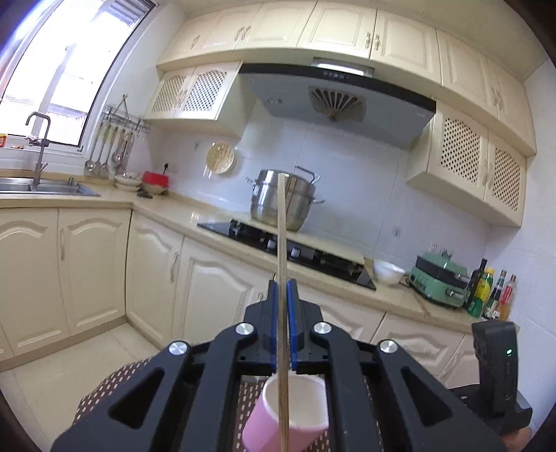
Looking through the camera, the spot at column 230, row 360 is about 6.3 cm away.
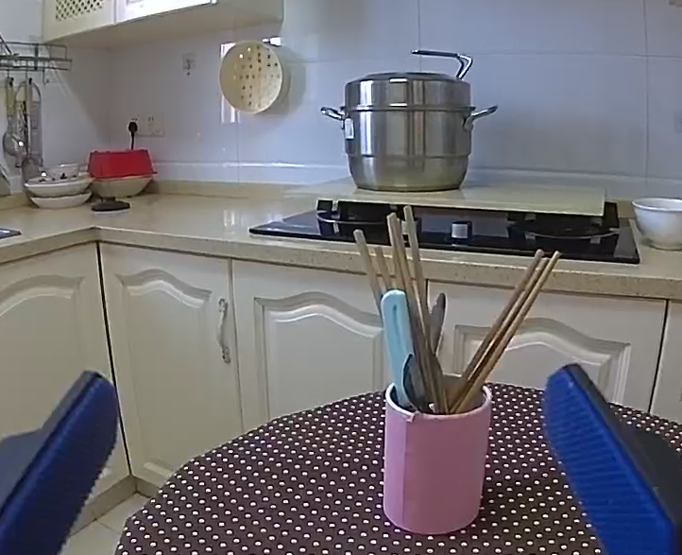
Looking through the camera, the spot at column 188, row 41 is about 177.4 cm away.
